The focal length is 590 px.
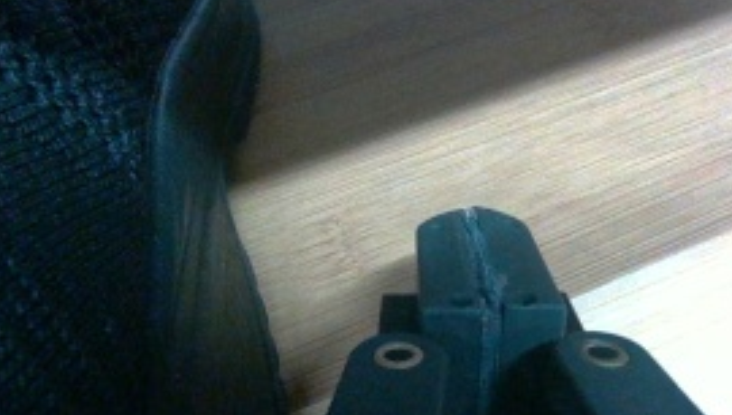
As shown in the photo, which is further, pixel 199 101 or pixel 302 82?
pixel 302 82

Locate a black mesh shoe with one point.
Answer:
(1, 256)

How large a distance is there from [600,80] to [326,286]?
86 mm

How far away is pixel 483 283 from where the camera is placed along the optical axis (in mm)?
79

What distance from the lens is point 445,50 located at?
0.16 m

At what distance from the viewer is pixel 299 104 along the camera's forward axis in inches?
6.14

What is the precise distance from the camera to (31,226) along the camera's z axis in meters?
0.06

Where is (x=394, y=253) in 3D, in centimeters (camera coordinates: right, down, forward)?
(0.6, 1.0, 12.3)

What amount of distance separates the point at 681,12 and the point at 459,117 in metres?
0.07

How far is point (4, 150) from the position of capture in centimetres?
6.4

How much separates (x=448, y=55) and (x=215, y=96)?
6.6 cm

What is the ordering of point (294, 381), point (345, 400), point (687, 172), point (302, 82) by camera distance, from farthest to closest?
point (302, 82)
point (687, 172)
point (294, 381)
point (345, 400)

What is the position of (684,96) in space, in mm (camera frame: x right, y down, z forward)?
(77, -27, 137)

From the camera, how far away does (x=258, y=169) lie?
14.4cm

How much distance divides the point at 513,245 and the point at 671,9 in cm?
11.0

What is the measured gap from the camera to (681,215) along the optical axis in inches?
4.63

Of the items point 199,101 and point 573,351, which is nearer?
point 573,351

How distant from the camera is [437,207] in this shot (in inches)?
5.08
